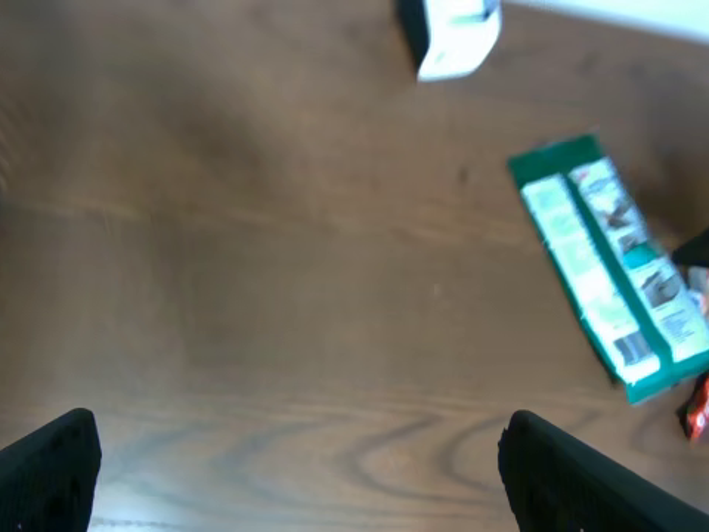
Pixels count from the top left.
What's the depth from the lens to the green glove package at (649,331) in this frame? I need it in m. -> about 0.518 meters
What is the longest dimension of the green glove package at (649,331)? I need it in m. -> about 0.296 meters
